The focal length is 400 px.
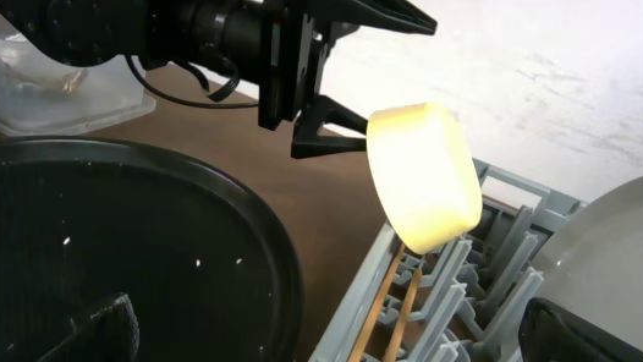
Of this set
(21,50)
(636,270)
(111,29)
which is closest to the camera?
(111,29)

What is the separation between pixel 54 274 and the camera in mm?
291

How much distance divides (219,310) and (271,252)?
0.249 feet

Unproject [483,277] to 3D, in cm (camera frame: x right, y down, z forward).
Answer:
(16.3, 9.6, 40.0)

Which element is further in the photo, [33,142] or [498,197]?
[498,197]

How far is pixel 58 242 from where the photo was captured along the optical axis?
317 mm

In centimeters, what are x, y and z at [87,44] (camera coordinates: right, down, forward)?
(-14.5, -8.4, 24.2)

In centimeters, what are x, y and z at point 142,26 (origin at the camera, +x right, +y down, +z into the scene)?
(-11.7, -10.1, 25.6)

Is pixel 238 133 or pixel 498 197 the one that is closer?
pixel 498 197

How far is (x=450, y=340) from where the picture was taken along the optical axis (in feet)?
1.00

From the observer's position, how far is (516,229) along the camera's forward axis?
38.3 centimetres

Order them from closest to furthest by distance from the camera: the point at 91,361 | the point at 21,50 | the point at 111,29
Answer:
the point at 91,361
the point at 111,29
the point at 21,50

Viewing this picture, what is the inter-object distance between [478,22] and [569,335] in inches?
21.16

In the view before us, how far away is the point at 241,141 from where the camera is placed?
1.833 ft

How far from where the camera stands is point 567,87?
0.51 metres

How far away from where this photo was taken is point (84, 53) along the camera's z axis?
0.24 metres

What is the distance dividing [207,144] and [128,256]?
0.23m

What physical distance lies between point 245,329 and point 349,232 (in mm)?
174

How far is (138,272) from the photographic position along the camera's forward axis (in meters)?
0.31

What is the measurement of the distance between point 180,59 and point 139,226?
0.16m

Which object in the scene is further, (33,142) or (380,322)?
(33,142)

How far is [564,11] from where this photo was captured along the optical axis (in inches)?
19.05

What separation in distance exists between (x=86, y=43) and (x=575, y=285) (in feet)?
1.29
